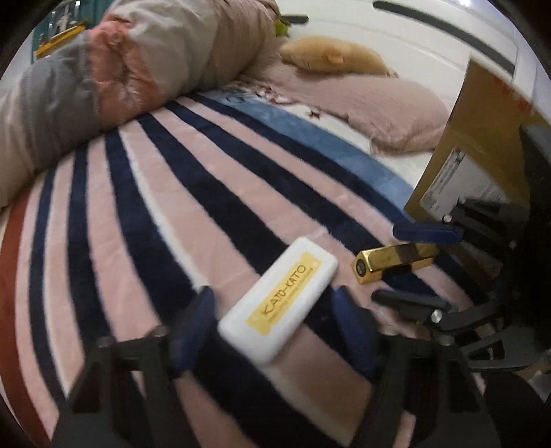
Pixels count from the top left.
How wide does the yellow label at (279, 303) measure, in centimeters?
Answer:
1.3 cm
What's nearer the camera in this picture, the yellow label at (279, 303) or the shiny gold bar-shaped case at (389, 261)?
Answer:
the yellow label
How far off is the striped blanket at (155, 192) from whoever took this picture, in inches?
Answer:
6.9 in
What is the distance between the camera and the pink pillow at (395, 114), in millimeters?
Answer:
249 mm
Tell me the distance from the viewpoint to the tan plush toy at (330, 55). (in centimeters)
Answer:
28.4 cm
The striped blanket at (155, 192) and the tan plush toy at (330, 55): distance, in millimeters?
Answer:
386 mm
